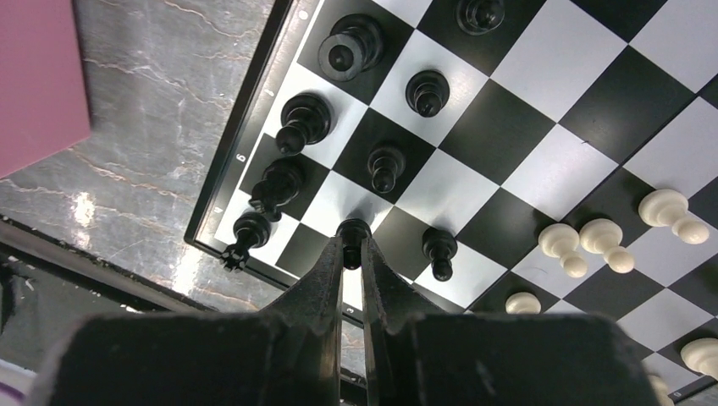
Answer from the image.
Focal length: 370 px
please estimate depth for the chessboard
(a) 75 millimetres (b) 42 millimetres (c) 135 millimetres (d) 24 millimetres
c
Could you tell me the width of the black pawn at x=439, y=247?
(a) 63 millimetres (b) 14 millimetres (c) 135 millimetres (d) 29 millimetres
b
How far from the white pawn at x=664, y=205 is the black pawn at x=439, y=247?
(a) 136 millimetres (b) 87 millimetres
b
